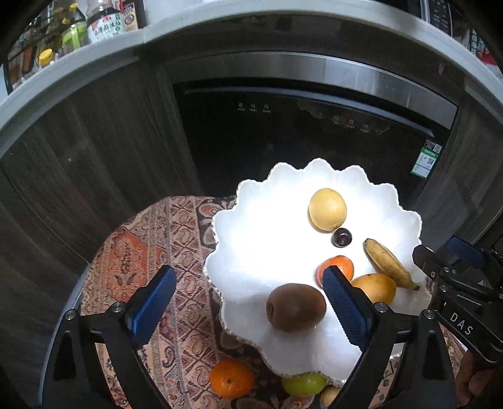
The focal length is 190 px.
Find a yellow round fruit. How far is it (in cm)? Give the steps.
Location: (328, 209)
Edges: (312, 224), (341, 195)
Size in the image = sqrt((341 - 312)^2 + (224 - 195)^2) = 41 px
Actual size ≈ 5.6 cm
Depth = focal length * actual size / size in the image = 190 * 5.6 / 41 = 26.0 cm
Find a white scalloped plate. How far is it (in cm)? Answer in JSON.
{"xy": [267, 238], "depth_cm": 26.0}
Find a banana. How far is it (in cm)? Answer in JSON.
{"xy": [388, 264], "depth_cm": 19.2}
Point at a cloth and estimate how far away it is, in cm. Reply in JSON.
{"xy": [141, 267], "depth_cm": 26.2}
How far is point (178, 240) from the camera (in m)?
0.292
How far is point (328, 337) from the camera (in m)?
0.177
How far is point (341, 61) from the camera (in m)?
0.206
